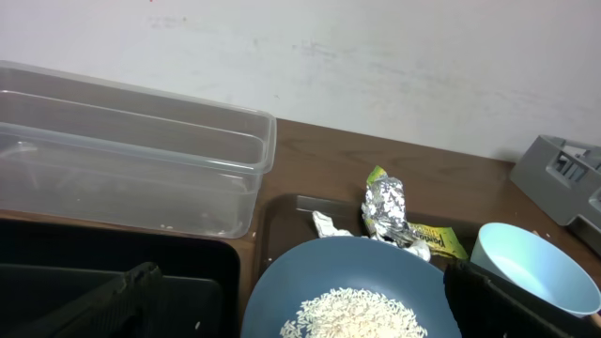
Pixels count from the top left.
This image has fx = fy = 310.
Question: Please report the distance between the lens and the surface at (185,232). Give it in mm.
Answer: About 312 mm from the camera.

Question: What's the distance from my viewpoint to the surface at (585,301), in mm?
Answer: About 298 mm from the camera.

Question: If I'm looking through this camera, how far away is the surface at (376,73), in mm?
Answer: About 581 mm from the camera.

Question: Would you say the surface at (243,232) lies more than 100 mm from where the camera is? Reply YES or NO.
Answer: YES

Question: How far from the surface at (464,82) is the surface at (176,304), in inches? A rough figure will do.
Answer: Approximately 24 in.

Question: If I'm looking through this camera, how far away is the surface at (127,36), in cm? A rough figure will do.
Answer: Approximately 52 cm.

